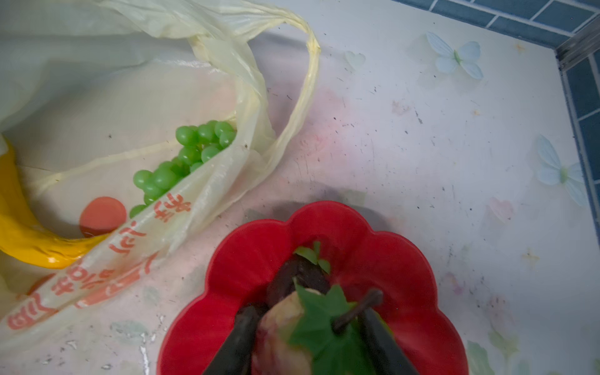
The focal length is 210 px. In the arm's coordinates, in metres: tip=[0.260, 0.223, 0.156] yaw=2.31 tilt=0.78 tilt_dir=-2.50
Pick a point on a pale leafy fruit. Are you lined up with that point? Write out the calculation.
Pale leafy fruit: pixel (279, 324)
Spot straight below the gripper: (302, 316)
Gap right in the image ≈ -0.010 m
Gap up in the image ≈ 0.001 m
Image right, in the arm's axes = (cos(yaw), sin(yaw)) = (cos(2.31), sin(2.31)) = (-0.674, 0.739)
Image up, in the arm's axes = (-sin(yaw), cos(yaw)) = (-0.739, -0.674)
Move = gap right * image right + gap up * image up = -0.010 * (-0.674, 0.739) + 0.001 * (-0.739, -0.674) = (0.006, -0.008) m
New position = tip + move = (0.260, 0.223) + (0.006, -0.008) = (0.266, 0.215) m
Distance to move = sqrt(0.006^2 + (-0.008)^2) = 0.010 m
Lined up (within 0.02 m)? 0.010 < 0.02, so yes
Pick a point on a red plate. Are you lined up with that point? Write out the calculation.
Red plate: pixel (389, 259)
Spot straight below the gripper: (302, 316)
Gap right in the image ≈ 0.103 m
Gap up in the image ≈ 0.027 m
Image right, in the arm's axes = (cos(yaw), sin(yaw)) = (cos(2.31), sin(2.31)) = (-0.674, 0.739)
Image up, in the arm's axes = (-sin(yaw), cos(yaw)) = (-0.739, -0.674)
Move = gap right * image right + gap up * image up = 0.103 * (-0.674, 0.739) + 0.027 * (-0.739, -0.674) = (-0.089, 0.058) m
New position = tip + move = (0.260, 0.223) + (-0.089, 0.058) = (0.171, 0.281) m
Distance to move = sqrt((-0.089)^2 + 0.058^2) = 0.106 m
Lined up (within 0.02 m)? 0.106 >= 0.02, so no
